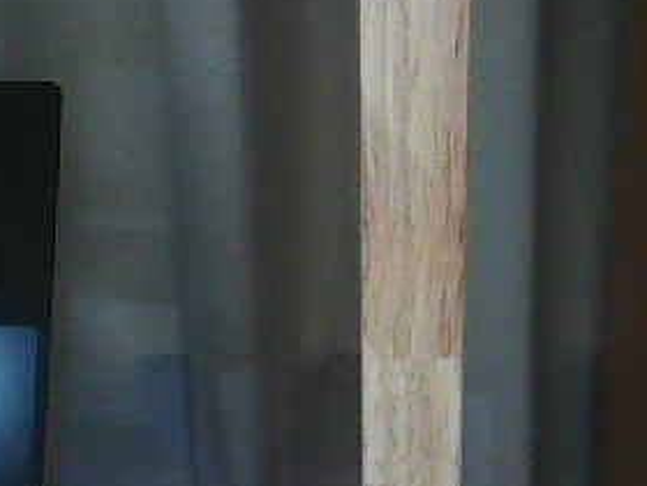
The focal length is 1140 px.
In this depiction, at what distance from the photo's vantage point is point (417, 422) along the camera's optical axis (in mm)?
239

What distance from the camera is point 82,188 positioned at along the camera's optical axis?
0.58 metres

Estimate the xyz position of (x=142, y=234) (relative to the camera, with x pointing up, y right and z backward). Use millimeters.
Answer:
(4, -92, -588)

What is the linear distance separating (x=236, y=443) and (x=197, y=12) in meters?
0.23

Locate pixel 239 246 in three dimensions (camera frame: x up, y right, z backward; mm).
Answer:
(-2, -44, -600)

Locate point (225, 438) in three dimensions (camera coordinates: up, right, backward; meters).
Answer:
(-0.105, -0.053, -0.617)

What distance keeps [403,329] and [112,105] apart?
375mm

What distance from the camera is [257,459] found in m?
0.62

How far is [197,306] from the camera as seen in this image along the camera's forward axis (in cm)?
60.1

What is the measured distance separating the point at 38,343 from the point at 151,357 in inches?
4.47

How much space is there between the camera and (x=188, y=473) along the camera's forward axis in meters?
0.62

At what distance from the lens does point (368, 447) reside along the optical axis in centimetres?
24.8

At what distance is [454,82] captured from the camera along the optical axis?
0.738 feet

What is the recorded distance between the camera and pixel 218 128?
585 mm

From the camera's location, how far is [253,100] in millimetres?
585
